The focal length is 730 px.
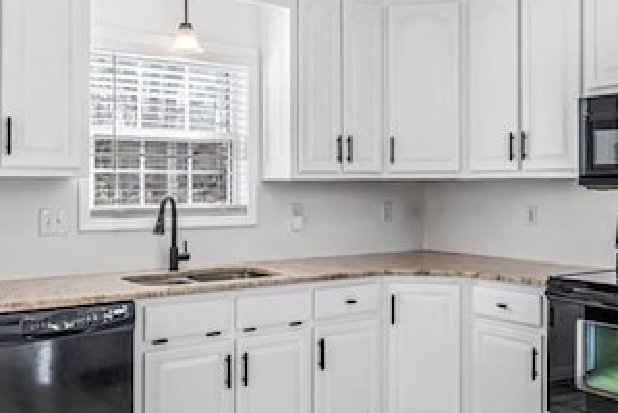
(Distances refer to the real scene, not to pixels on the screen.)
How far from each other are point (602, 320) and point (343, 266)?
1326 millimetres

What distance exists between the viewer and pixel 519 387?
3.45 m

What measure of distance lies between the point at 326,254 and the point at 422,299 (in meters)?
0.78

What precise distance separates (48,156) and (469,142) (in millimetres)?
2181

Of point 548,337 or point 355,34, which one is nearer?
point 548,337

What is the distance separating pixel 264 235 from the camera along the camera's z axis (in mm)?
4087

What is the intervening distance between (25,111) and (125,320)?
955 mm

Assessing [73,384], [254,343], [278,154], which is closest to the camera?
[73,384]

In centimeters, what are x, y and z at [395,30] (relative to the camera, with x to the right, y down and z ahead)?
(48, -99, 406)

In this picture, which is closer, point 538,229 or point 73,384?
point 73,384

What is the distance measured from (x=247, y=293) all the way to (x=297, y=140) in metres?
0.95

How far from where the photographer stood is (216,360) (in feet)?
10.5

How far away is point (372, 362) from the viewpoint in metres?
3.76

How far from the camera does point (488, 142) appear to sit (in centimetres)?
387

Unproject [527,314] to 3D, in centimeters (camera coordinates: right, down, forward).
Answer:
(102, 50, 341)

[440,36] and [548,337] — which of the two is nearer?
[548,337]

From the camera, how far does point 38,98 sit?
3.00 metres

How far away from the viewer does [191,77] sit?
388 centimetres

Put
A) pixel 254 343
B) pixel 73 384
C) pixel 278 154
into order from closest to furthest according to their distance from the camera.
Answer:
pixel 73 384 → pixel 254 343 → pixel 278 154

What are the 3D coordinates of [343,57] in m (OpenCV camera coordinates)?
(0.19, -0.82, 3.95)

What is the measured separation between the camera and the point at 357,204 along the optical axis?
4459mm

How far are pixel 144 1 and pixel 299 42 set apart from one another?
0.82 m

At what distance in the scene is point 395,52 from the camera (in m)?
4.06
